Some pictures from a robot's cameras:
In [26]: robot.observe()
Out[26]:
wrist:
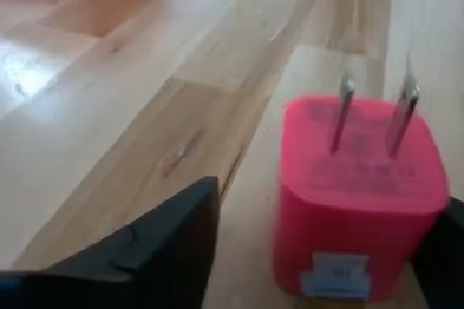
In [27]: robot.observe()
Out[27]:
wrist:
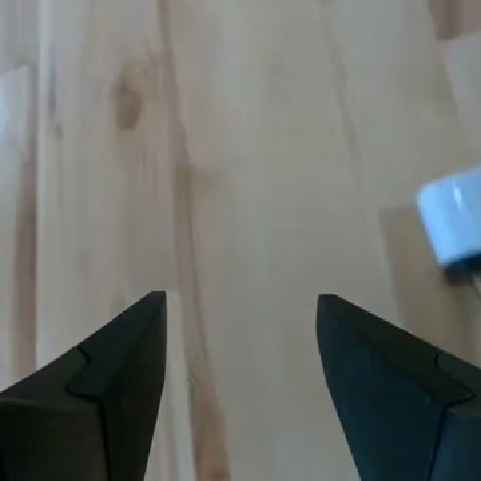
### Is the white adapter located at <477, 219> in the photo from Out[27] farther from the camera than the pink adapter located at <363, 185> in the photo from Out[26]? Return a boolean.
True

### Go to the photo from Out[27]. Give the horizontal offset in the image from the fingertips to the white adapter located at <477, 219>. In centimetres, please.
Right: 8 cm.

